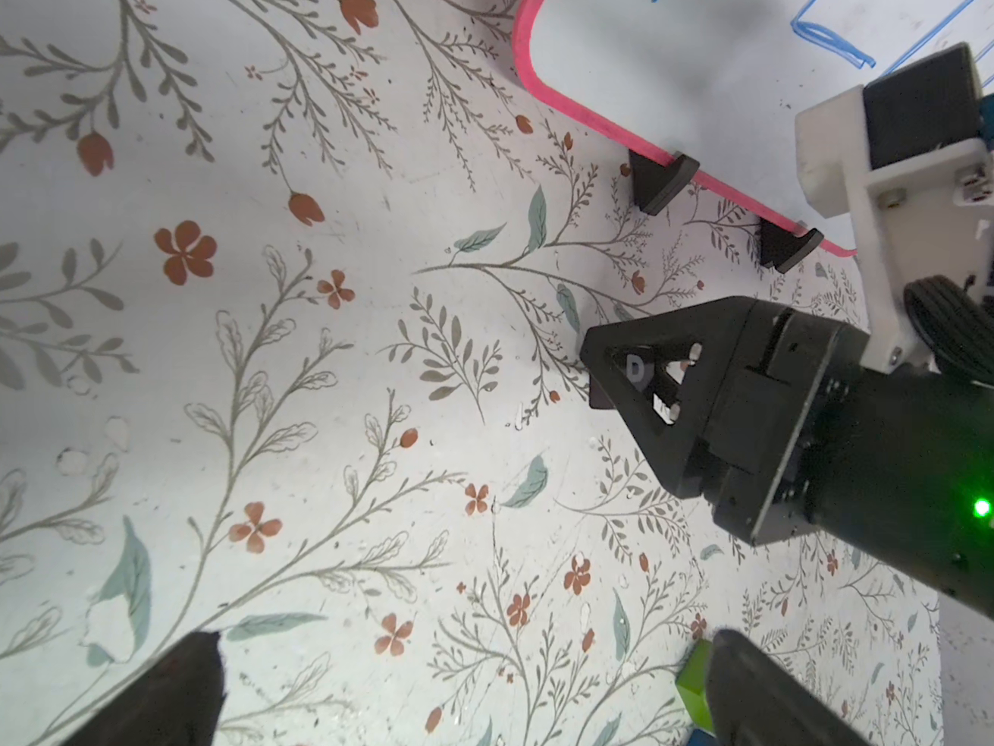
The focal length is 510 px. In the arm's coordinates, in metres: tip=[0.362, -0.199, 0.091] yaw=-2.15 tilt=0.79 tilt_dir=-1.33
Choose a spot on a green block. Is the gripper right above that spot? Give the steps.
Green block: at (691, 684)
Spot straight below the gripper: (330, 548)
Offset right in the picture ≈ 0.192 m
Offset up in the picture ≈ -0.092 m
Picture right, in the arm's axes = (cos(yaw), sin(yaw)) = (cos(-2.15), sin(-2.15)) = (-0.547, -0.837)
Picture up, in the arm's axes = (-sin(yaw), cos(yaw)) = (0.837, -0.547)
Move = offset right × picture right + offset up × picture up = 0.192 × (-0.547, -0.837) + (-0.092) × (0.837, -0.547) = (-0.182, -0.110) m
New position = tip + move = (0.362, -0.199) + (-0.182, -0.110) = (0.180, -0.309) m
Distance to move = √((-0.182)² + (-0.110)²) = 0.213 m
Lined up (within 0.02 m)? 0.213 ≥ 0.02, so no
